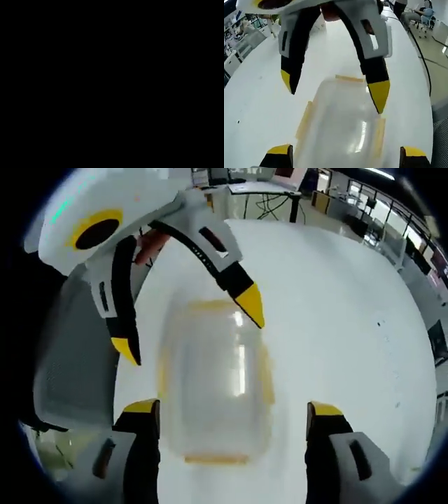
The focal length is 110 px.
### how far away is the point at (386, 52) from the camera in this shot
In centimetres, please. Digits only.
7.9

### Camera-to-container at (341, 137) range in centimetres? Digits only.
18.6

### I need to know which is nearer the camera, the point at (412, 22) or the point at (270, 44).
point at (270, 44)

### is the point at (348, 48) more distant from the lens than the point at (417, 140)
Write 1 for yes and 0 for no.
1

### How much farther into the scene does the point at (394, 56) lie than the point at (367, 134) in centimetres? Digits only.
13.6

